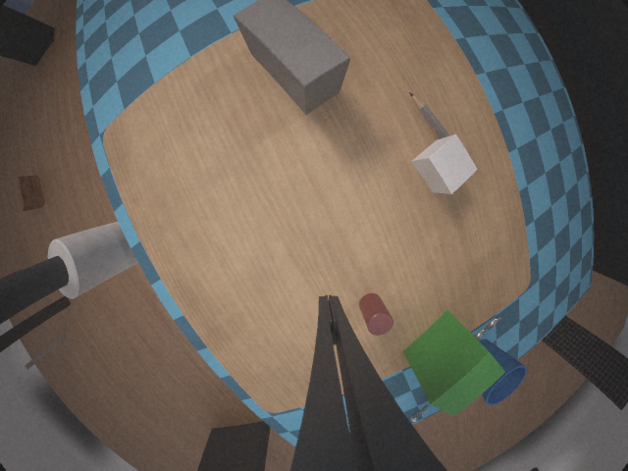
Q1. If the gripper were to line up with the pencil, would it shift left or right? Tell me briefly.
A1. Right, judging by the image.

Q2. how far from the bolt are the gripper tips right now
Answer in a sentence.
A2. I'd put it at 0.319 m.

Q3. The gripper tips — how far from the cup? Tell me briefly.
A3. approx 0.301 m

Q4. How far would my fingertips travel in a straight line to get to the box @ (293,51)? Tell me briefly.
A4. My estimate: 0.159 m.

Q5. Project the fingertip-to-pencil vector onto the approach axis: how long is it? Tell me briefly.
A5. Roughly 0.089 m.

